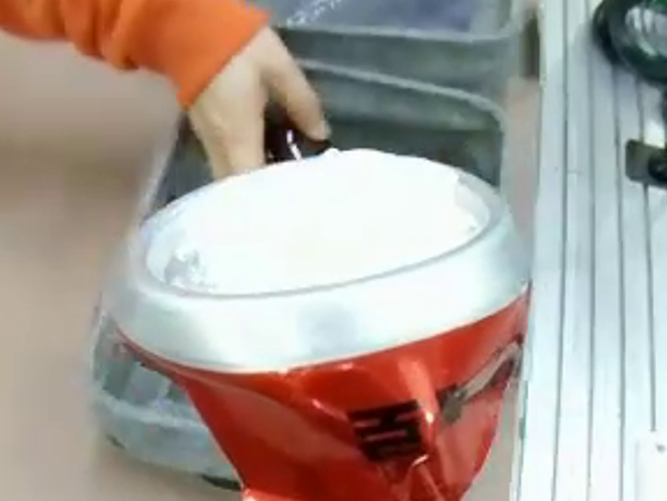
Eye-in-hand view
The z-distance from the camera to the crushed red can at 327,293 is 3.8 inches.
By my estimate, the spot at 114,469 is 19.4 inches from the camera.
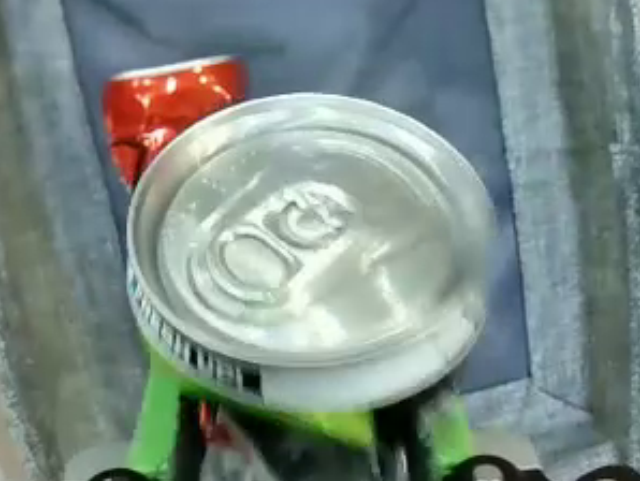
The z-distance from the camera to the spot at 413,479 is 4.9 inches.
By my estimate, the spot at 164,462 is 4.4 inches from the camera.
